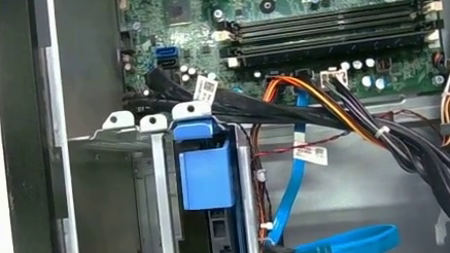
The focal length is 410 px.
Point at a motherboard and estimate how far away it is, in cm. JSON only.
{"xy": [238, 0], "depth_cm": 31.8}
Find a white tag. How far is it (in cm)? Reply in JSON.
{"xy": [311, 154], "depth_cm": 26.9}
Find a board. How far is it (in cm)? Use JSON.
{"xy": [162, 15], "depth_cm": 32.6}
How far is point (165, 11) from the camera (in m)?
0.326
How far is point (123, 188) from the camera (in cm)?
31.4
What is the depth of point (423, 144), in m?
0.240
